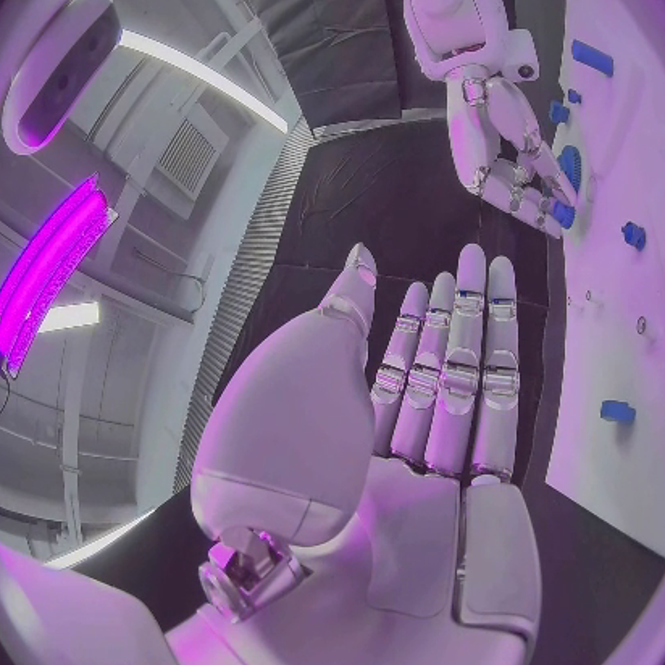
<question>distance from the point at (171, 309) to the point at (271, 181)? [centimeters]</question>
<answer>119.1</answer>
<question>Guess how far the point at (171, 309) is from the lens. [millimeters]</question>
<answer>1593</answer>
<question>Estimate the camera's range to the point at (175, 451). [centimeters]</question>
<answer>129.9</answer>
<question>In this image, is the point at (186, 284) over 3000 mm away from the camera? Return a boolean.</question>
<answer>false</answer>
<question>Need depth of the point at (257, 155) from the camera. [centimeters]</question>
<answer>171.1</answer>
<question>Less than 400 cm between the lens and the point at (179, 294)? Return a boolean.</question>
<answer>true</answer>
